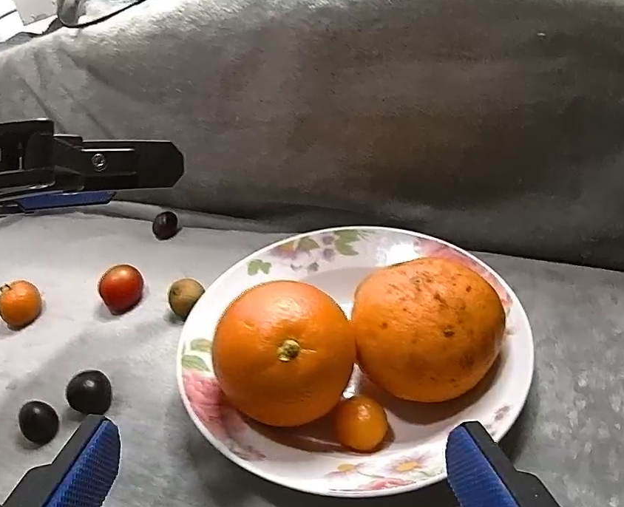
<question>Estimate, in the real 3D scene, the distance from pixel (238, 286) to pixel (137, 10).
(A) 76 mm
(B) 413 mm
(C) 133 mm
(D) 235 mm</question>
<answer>(D)</answer>
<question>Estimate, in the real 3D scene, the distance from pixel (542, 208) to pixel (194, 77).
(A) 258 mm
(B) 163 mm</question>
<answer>(A)</answer>
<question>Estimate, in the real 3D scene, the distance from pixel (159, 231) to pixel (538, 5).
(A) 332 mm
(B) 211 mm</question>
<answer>(A)</answer>
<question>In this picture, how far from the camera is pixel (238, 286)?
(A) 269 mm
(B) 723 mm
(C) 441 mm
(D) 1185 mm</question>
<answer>(A)</answer>
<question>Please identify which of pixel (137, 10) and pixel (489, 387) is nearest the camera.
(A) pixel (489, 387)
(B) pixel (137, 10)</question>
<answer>(A)</answer>
